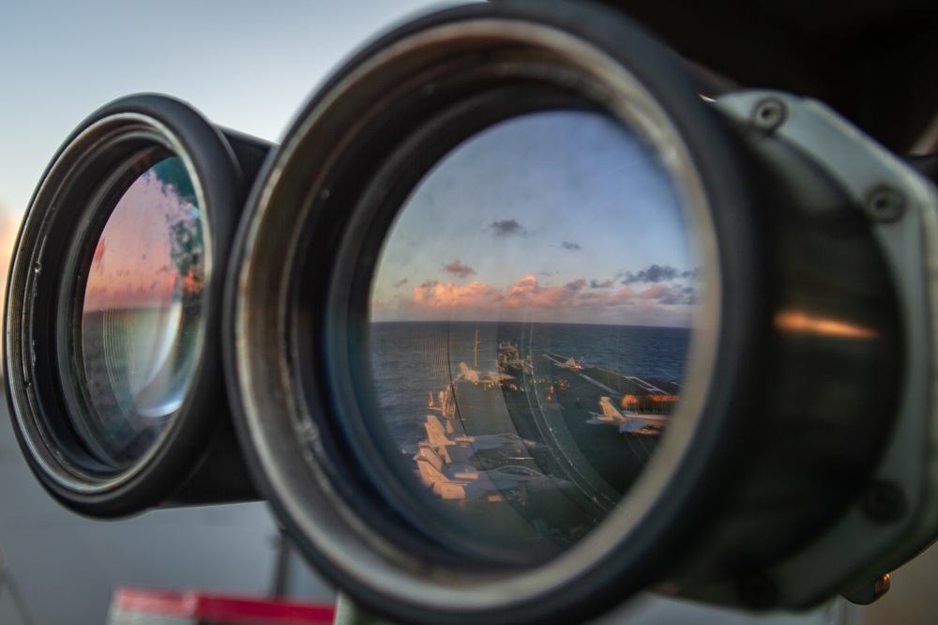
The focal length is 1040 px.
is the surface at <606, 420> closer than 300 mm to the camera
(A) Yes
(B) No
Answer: B
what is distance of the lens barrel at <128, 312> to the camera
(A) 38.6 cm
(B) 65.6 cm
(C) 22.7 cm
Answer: A
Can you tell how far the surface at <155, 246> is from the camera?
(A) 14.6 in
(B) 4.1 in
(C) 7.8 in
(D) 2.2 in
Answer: A
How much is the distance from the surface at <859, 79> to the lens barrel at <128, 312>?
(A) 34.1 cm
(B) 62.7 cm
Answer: A
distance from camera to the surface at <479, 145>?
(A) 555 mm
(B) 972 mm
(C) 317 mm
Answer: C
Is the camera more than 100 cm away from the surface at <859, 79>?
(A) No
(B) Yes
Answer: A
